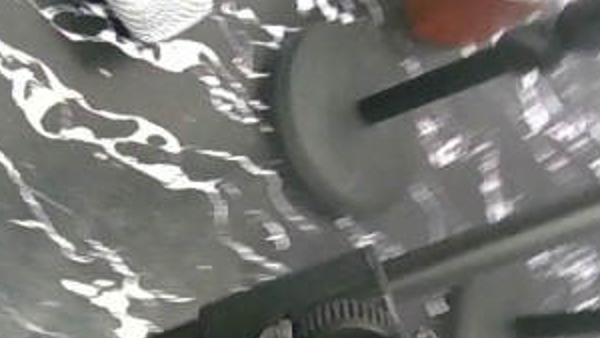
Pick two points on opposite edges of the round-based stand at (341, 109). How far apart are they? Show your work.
True size ≈ 11.2 cm
Edge pixels: (321, 22), (366, 215)
Apparent size = √((366 - 321)² + (215 - 22)²) = 198 px
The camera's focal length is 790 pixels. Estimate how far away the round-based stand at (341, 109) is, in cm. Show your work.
Distance from the camera = focal length · true size / apparent size = 790 · 11.2 / 198 = 44.7 cm
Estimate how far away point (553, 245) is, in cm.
17.2
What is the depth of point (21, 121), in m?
0.322
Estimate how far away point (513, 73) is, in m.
0.378
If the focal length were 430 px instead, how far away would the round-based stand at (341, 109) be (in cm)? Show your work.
Distance from the camera = focal length · true size / apparent size = 430 · 11.2 / 198 = 24.3 cm
